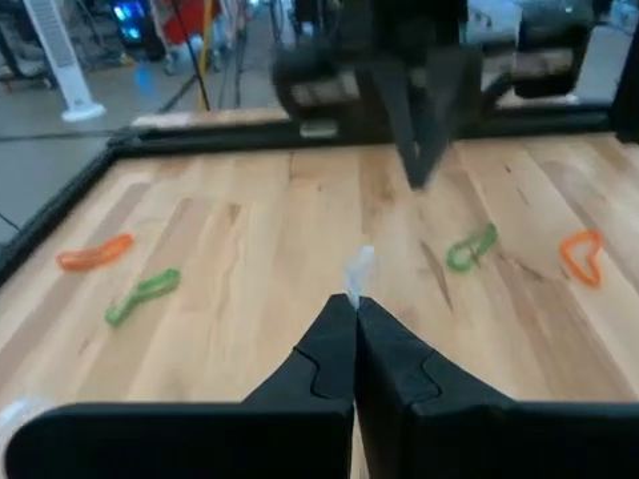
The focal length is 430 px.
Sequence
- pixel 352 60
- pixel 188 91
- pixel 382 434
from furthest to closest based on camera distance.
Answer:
1. pixel 188 91
2. pixel 352 60
3. pixel 382 434

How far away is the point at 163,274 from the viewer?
41.7 cm

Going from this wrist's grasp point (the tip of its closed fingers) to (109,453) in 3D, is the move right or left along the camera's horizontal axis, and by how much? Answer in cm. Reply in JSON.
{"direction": "left", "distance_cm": 2.6}

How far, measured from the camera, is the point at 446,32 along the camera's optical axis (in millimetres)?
258

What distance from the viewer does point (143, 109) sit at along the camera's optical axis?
10.316ft

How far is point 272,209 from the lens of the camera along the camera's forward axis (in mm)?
506

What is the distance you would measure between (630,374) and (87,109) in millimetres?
3650

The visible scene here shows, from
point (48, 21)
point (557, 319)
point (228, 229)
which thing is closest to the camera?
point (557, 319)

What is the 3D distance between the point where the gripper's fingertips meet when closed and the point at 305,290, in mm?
282

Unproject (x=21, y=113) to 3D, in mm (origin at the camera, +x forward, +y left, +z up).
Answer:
(3303, 2318, 980)

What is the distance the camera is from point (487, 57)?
25.7 cm

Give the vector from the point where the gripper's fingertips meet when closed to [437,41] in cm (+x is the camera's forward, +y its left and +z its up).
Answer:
(14.9, -6.2, 13.8)

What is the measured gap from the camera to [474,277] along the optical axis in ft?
1.27

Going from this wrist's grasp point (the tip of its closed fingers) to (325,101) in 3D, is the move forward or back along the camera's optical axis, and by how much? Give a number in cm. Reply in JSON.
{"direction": "forward", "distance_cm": 19.4}

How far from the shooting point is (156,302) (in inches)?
15.39

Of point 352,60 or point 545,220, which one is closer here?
point 352,60

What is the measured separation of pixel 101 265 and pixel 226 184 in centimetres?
18.8

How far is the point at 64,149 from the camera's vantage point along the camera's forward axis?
8.740 feet

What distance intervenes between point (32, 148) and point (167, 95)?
3.548 feet

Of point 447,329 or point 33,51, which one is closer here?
point 447,329

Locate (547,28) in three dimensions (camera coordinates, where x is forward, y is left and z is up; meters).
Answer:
(0.234, -0.124, 0.114)

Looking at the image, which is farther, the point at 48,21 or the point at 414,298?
the point at 48,21

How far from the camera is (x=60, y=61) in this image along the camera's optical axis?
2.98 meters

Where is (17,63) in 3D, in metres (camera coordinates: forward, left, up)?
(3.537, 2.515, 1.471)

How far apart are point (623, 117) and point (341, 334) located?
670mm

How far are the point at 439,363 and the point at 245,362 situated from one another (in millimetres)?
282

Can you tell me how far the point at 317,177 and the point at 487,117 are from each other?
272 millimetres
